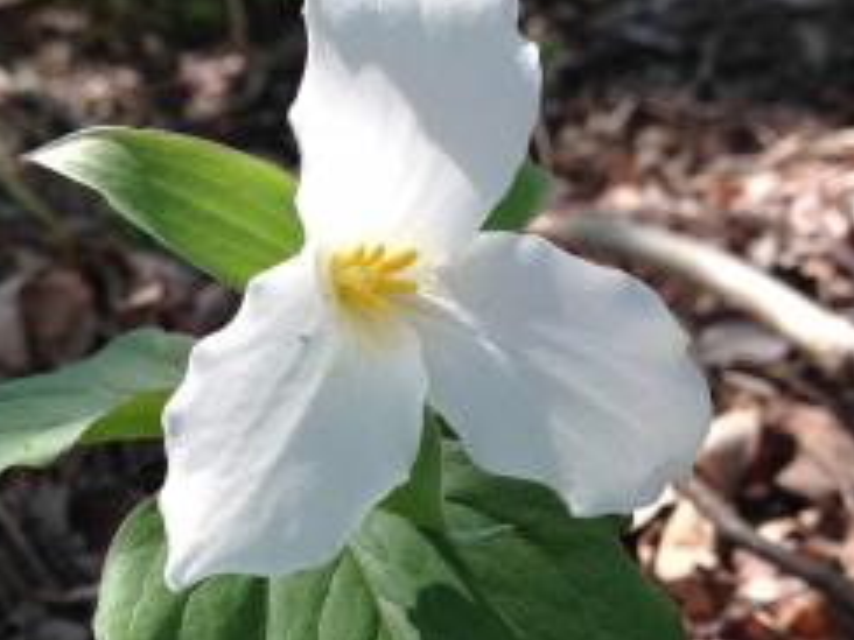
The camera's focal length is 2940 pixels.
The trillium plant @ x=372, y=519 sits 54.1 centimeters from the camera.
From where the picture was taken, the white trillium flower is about 51.5 centimeters away.
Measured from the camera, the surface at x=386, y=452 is 48.7 centimeters away.
